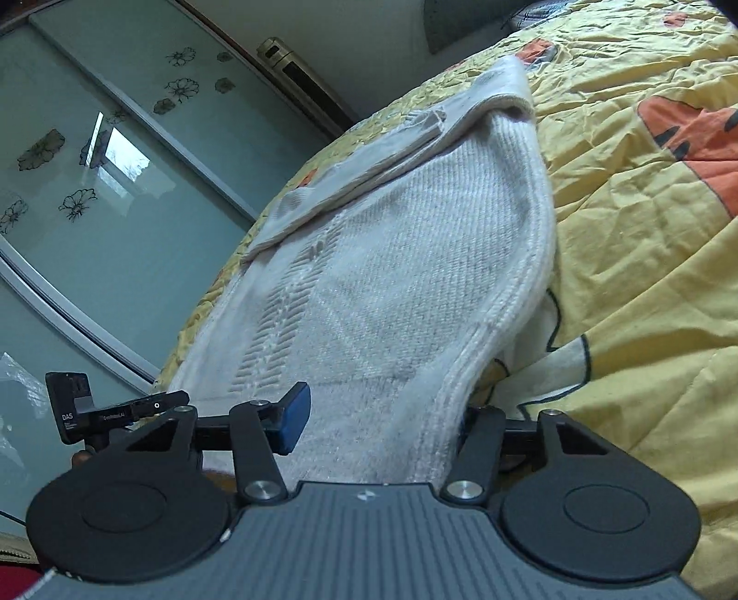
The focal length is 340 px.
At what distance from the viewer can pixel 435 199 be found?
251mm

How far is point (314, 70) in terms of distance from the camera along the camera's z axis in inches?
54.11

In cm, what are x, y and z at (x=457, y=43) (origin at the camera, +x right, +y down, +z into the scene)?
(41.5, -117.1, 113.9)

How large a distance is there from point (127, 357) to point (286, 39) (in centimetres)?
157.5

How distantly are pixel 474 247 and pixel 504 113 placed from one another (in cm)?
15.9

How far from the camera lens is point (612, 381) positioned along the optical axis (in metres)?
0.099

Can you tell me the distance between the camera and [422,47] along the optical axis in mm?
1203

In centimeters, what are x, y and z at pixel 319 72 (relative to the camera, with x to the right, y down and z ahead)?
(-21.9, -116.5, 139.9)

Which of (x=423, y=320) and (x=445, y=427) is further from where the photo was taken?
(x=423, y=320)

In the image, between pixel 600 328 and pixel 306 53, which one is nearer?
pixel 600 328

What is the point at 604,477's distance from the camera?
1.99 inches

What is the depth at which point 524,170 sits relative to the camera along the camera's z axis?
0.182m

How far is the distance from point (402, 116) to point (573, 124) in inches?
18.37

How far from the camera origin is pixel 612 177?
0.144m

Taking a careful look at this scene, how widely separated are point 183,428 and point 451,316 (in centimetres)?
12.9

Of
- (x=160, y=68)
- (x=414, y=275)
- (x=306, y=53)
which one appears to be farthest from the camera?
(x=306, y=53)

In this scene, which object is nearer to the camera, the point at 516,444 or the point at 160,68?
the point at 516,444

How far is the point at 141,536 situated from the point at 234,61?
6.372 ft

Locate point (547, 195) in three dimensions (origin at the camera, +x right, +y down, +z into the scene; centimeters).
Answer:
(10.0, -6.1, 16.0)

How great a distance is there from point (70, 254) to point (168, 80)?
85.6 centimetres

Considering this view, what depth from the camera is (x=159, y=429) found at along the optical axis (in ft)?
0.246

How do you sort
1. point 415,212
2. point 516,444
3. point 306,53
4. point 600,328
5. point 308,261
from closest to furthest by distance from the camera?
point 516,444 → point 600,328 → point 415,212 → point 308,261 → point 306,53

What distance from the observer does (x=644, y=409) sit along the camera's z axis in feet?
0.272
